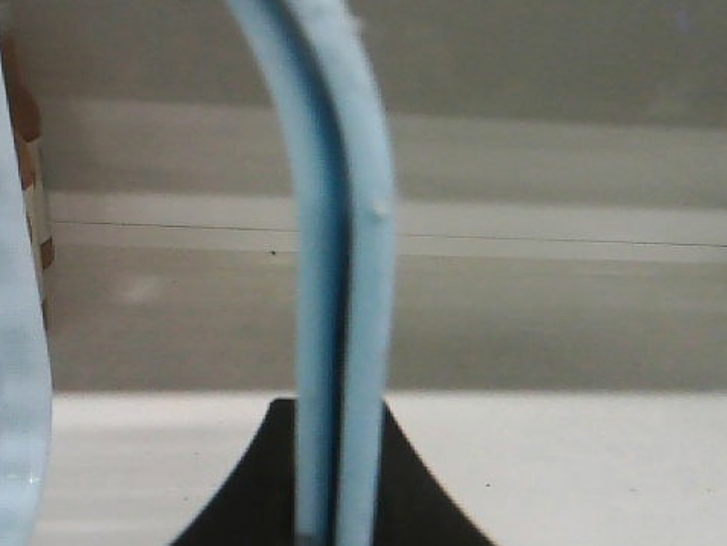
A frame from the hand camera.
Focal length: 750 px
1. From the camera's point of view, which is nearer: the spot at pixel [643, 51] or the spot at pixel [701, 391]? Tell me briefly.
Should be the spot at pixel [701, 391].
2. How far from the camera would you say the spot at pixel [515, 258] is? Tell me briefly.
Roughly 24.1 inches from the viewpoint.
3. Report the depth value at the spot at pixel [221, 496]. Tell me briefly.
Roughly 3.5 inches.
4. Does the spot at pixel [512, 418] appear closer to the camera than the spot at pixel [413, 256] in this picture? (yes/no)
yes
5. Determine the distance from the spot at pixel [701, 391] to the spot at pixel [643, 51]. Tell me briefly.
Just about 10.9 inches.
6. Along the viewing direction, how far away is the spot at pixel [522, 70]? Answer in a sentence.
It's 23.7 inches away.
7. If you stretched a string from the spot at pixel [413, 256] straight to the spot at pixel [512, 418], how long would it be? Tell me briefly.
Approximately 7.6 inches.
